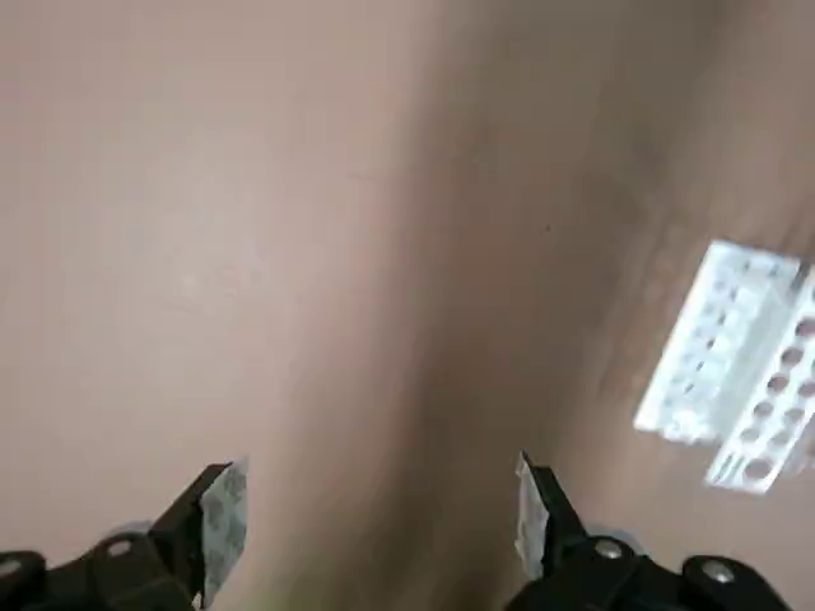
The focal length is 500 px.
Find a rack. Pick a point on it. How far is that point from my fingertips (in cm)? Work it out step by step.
Where the fingertips would meet: at (383, 472), depth ≈ 15.6 cm
Rack: at (739, 368), depth ≈ 48.8 cm
Forward = object depth - fingertip depth = 48.8 - 15.6 = 33.2 cm
Right of the fingertips ≈ 33.6 cm
Down from the fingertips ≈ 0.5 cm
Straight-line distance = sqrt(forward^2 + right^2 + down^2) = sqrt(33.2^2 + 33.6^2 + 0.5^2) = 47.2 cm
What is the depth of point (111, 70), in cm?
39.2
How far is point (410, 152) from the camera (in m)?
0.436
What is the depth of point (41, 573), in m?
0.094
